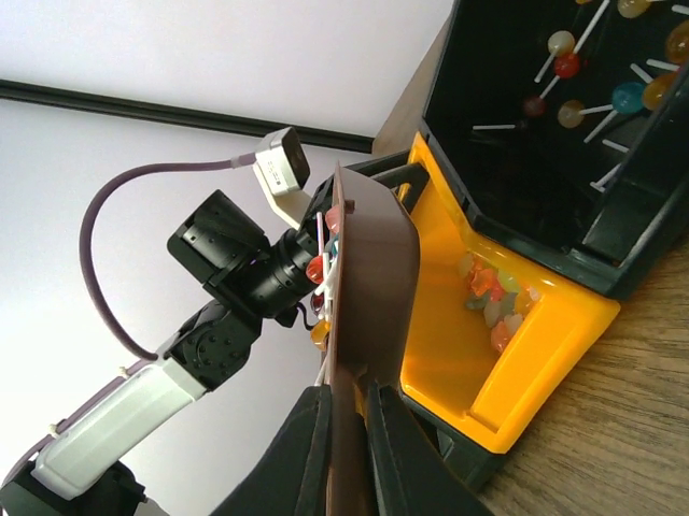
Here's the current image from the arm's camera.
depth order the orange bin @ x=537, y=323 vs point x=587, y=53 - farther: point x=587, y=53
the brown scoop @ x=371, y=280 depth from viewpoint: 10.8 cm
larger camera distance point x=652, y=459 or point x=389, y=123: point x=389, y=123
